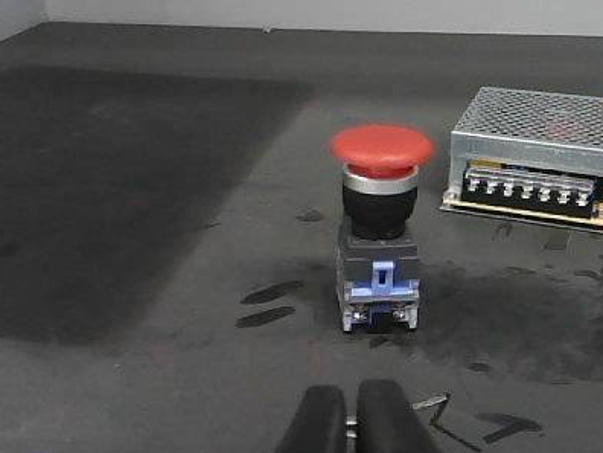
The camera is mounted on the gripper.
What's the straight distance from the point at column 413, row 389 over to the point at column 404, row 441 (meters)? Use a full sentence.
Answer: distance from the point at column 413, row 389 to the point at column 404, row 441 is roughly 0.176 m
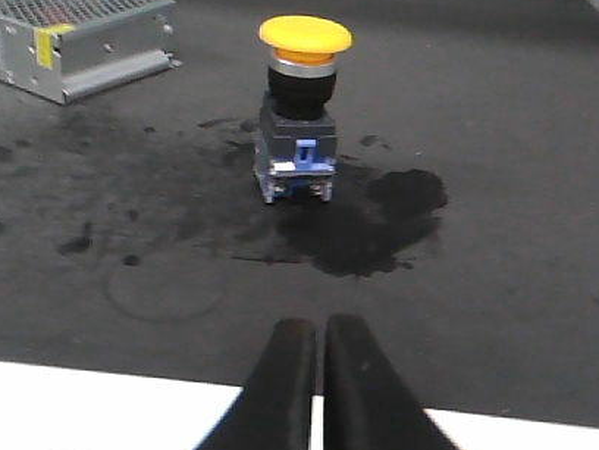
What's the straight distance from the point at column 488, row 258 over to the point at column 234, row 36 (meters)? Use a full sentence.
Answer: distance from the point at column 488, row 258 to the point at column 234, row 36 is roughly 0.305 m
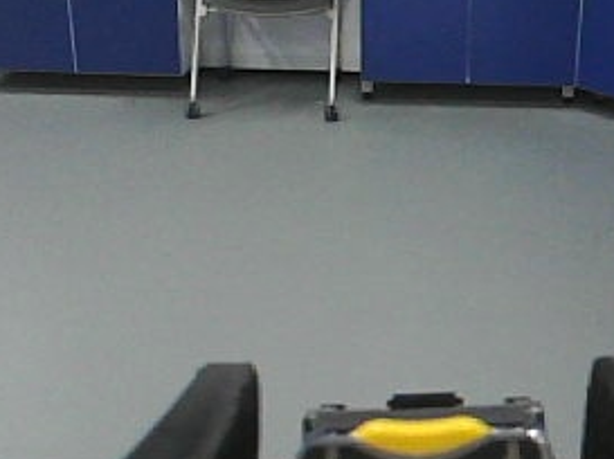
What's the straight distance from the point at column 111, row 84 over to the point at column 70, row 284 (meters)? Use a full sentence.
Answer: distance from the point at column 111, row 84 to the point at column 70, row 284 is roughly 1.782 m
